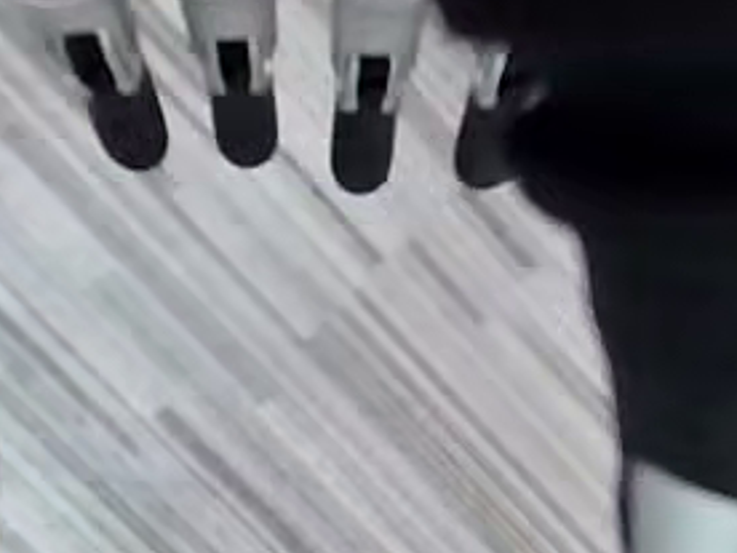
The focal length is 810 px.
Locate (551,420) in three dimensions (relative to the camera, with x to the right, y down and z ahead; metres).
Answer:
(0.163, 0.130, 0.721)

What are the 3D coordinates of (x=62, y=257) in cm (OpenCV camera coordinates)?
(-22.6, -1.3, 58.9)

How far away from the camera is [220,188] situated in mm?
655

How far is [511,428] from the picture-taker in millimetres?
704

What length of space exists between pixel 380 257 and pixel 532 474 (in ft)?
0.760

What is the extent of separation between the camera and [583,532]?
705mm

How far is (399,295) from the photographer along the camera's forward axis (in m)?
0.697

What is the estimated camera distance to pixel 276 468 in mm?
621

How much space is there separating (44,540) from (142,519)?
7.0 centimetres

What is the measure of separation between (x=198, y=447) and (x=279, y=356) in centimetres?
9.8

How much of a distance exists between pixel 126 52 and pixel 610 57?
107 millimetres

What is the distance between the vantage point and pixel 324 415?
646mm

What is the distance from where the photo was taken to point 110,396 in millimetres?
585

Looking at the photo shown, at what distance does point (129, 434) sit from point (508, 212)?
0.390 m

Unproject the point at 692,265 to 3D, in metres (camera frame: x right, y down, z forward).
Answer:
(0.041, -0.001, 0.106)

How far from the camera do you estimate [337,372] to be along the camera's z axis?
659 millimetres

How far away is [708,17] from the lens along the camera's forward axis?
9.7 centimetres
